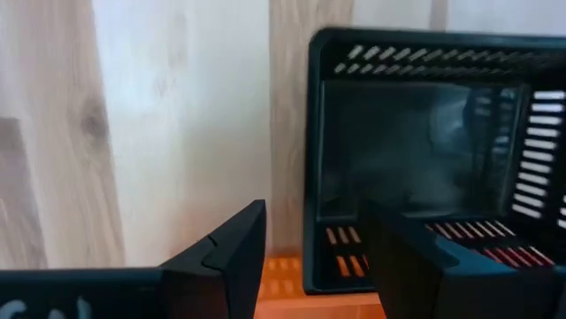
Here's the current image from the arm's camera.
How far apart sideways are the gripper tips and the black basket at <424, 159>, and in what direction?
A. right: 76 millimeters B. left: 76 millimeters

A. right: 76 millimeters

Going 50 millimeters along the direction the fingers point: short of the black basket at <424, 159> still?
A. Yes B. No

A. Yes

